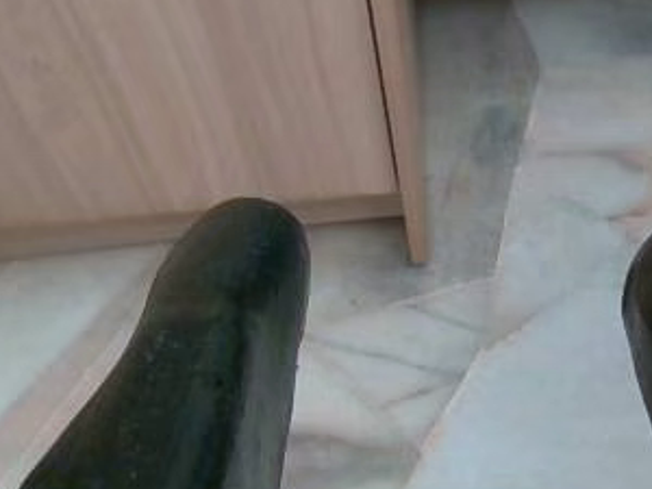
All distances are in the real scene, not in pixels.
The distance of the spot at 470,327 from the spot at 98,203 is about 322 millimetres.
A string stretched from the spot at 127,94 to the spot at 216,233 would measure 576 millimetres.
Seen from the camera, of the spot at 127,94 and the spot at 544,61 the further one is the spot at 544,61.
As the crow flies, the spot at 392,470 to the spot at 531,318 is 176 millimetres.
